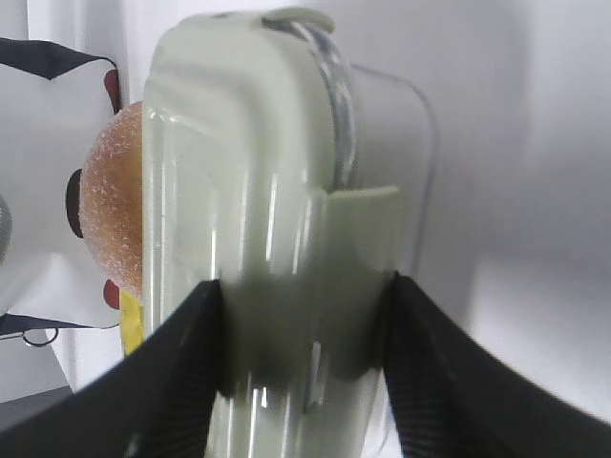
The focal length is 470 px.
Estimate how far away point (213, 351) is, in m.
0.093
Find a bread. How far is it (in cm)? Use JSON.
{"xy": [113, 211], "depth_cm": 22.6}
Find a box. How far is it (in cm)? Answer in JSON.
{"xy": [258, 144], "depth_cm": 9.5}
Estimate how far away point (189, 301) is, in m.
0.104
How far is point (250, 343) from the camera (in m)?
0.106
